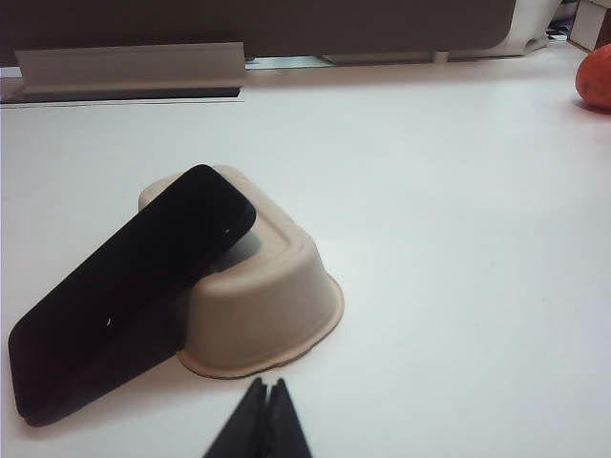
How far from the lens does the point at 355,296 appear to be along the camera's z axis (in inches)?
11.81

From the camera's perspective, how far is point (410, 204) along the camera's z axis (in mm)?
393

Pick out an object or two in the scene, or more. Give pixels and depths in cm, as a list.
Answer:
- phone (123,292): 24.3 cm
- tray (266,296): 24.6 cm

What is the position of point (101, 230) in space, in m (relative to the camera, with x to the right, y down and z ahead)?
(-0.180, 0.002, 0.375)

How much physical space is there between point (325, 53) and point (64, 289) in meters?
0.602

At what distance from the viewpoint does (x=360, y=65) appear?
0.772 m

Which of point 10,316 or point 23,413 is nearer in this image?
point 23,413

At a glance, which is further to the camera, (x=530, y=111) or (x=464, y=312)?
(x=530, y=111)

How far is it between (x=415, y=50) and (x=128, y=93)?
18.60 inches

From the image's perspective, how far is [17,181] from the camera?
45.5 centimetres

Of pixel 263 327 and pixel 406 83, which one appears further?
pixel 406 83

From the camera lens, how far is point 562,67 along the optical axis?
0.718 metres

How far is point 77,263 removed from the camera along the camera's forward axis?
1.112ft

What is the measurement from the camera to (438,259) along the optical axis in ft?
1.082

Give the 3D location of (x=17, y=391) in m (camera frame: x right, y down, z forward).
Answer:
(-0.156, 0.087, 0.230)

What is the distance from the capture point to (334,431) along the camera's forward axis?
0.728ft

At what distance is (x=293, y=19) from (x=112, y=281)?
58.2cm

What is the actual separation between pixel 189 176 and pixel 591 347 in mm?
270
